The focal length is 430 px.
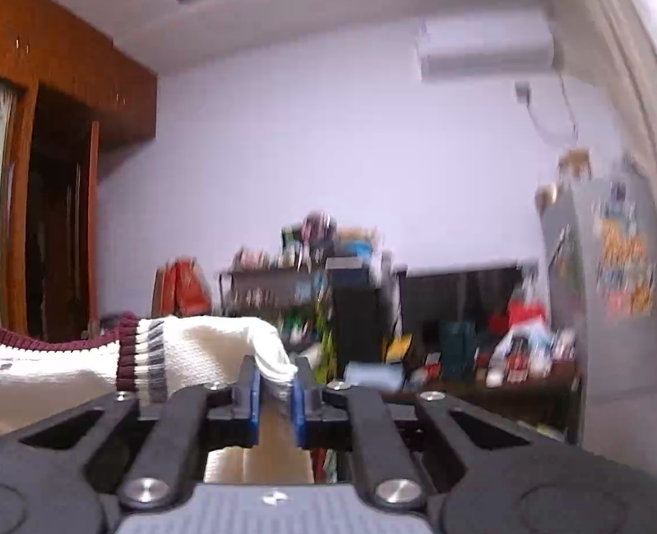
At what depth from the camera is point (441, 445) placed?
0.238ft

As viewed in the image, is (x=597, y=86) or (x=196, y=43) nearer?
(x=597, y=86)

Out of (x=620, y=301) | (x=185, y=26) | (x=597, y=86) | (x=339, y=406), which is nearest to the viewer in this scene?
(x=339, y=406)

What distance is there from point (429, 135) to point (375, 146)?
0.968 ft

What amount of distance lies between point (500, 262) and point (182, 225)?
179.1cm

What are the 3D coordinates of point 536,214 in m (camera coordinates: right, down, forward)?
(1.065, -0.260, 2.001)

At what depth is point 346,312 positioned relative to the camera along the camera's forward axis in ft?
5.81

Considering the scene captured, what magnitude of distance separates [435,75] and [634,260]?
4.707 feet

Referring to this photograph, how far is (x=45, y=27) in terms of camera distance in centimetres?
162.1

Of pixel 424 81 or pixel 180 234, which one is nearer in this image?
pixel 424 81

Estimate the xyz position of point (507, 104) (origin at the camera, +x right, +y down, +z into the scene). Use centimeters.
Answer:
(98.7, -86.0, 206.6)

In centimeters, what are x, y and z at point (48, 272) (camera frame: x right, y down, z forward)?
(-187.0, 4.3, 244.6)

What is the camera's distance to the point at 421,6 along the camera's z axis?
213.8cm

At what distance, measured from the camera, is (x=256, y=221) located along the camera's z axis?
91.77 inches

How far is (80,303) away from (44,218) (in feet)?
2.69

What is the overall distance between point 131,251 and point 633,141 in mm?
2885

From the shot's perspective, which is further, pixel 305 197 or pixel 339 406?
pixel 305 197

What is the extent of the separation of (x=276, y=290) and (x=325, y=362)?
553 millimetres

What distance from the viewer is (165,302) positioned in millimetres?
2238

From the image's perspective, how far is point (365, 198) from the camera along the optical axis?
2198 millimetres

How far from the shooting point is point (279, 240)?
7.504 feet

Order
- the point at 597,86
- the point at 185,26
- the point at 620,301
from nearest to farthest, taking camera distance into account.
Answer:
the point at 620,301 → the point at 597,86 → the point at 185,26

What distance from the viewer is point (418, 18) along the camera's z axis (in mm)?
2221
